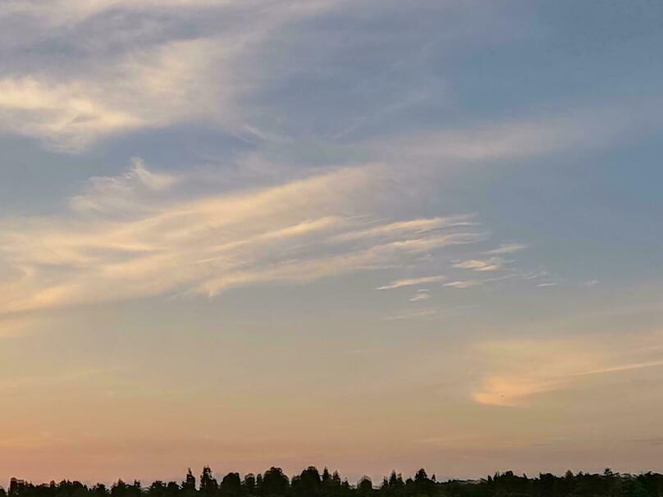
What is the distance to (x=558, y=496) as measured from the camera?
71.6 metres

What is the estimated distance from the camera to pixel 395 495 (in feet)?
247

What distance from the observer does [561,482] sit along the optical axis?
78.1 meters

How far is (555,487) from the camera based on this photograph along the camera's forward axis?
7519 cm

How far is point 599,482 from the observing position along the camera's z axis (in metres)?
81.2

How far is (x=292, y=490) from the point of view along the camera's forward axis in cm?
7659
